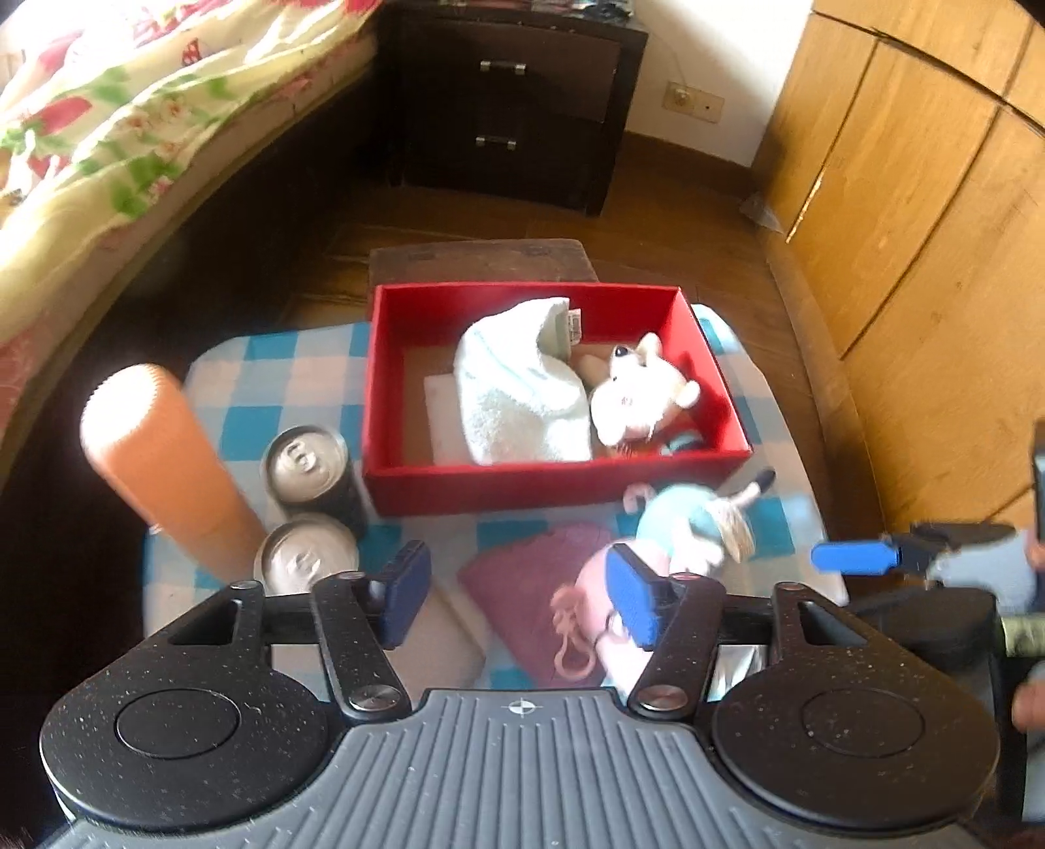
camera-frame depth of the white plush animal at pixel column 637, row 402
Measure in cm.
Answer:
36.0 cm
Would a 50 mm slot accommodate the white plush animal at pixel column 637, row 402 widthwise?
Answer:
No
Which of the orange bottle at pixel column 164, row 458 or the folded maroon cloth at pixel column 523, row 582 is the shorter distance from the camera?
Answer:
The orange bottle
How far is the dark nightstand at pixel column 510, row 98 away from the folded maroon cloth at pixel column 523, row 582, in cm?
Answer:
96.7 cm
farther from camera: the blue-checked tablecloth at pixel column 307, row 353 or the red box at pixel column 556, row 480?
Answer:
The blue-checked tablecloth
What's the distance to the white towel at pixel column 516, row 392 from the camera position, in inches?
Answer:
15.8 in
